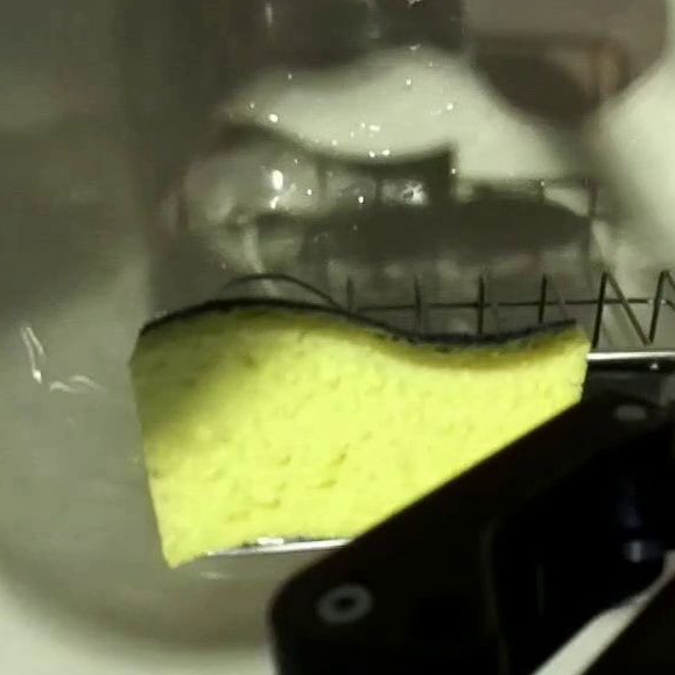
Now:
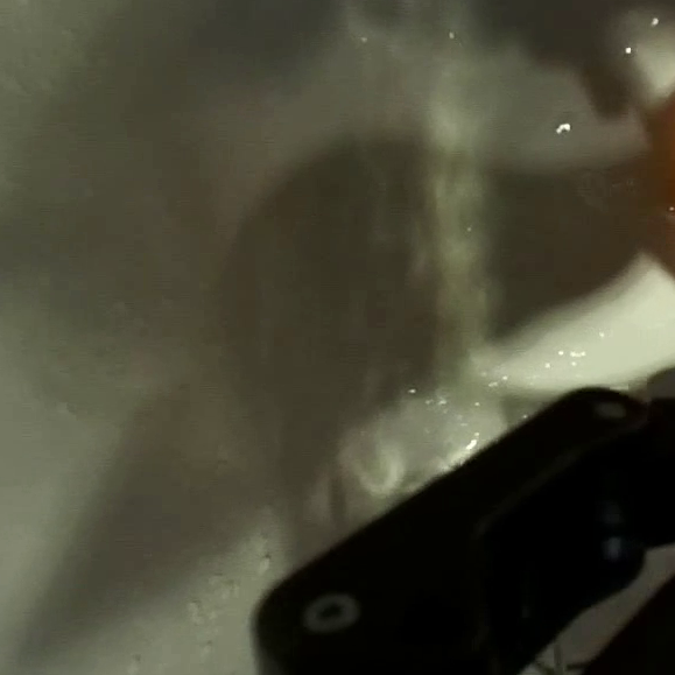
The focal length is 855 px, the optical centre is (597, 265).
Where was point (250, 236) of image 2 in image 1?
[122, 3]
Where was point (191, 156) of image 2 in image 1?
out of view
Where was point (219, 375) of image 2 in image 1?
[88, 114]
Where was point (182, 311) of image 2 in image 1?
[60, 58]
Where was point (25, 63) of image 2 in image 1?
out of view
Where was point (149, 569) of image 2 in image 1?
[16, 271]
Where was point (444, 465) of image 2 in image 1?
[267, 206]
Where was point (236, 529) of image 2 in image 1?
[94, 242]
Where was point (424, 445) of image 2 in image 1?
[253, 189]
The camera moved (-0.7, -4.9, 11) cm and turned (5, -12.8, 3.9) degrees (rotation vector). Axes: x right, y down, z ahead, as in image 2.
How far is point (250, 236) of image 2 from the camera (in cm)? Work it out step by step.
Match in image 1: (122, 3)
Lens distortion: small
Corrected for the turn = (122, 3) rotated by (-5, 12.8, -3.9) degrees = (342, 126)
Shift in y = 126 − 236 = -110 px
Pixels from centre = 126 − 265 = -139 px
Depth = (focal length × move down − pixels from centre × move ahead) ÷ shift = (855 × (-4.9) − (-139) × 11) ÷ (-110) = (-4189.5 − (-1529)) ÷ (-110) = -2660.5 ÷ (-110) = 24.2 cm
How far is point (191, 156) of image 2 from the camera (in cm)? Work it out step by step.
Match in image 1: out of view, so can't triangulate
Depth ≈ 22.8 cm
